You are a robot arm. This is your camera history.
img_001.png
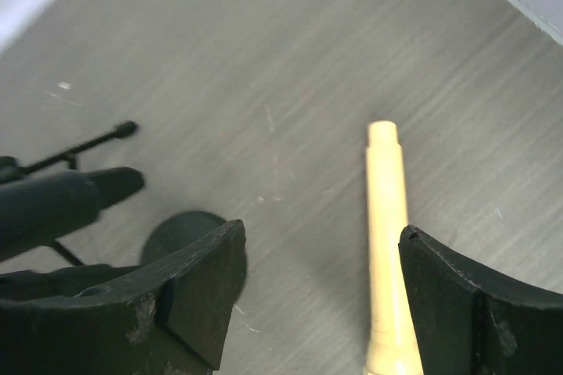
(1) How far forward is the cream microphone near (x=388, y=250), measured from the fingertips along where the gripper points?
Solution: 5.9 centimetres
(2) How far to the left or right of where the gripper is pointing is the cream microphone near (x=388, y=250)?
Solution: 5.3 centimetres right
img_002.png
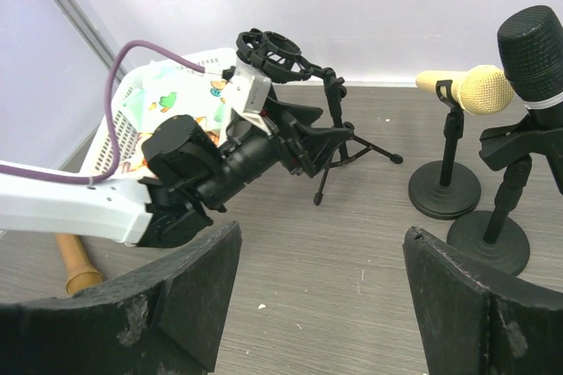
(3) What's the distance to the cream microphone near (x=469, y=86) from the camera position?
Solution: 32.8 centimetres
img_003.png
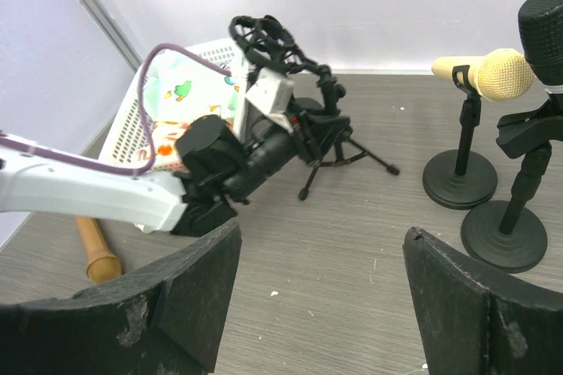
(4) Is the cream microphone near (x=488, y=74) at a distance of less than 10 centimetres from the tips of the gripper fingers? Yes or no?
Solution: No
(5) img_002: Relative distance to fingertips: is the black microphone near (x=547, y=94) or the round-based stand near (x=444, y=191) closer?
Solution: The black microphone
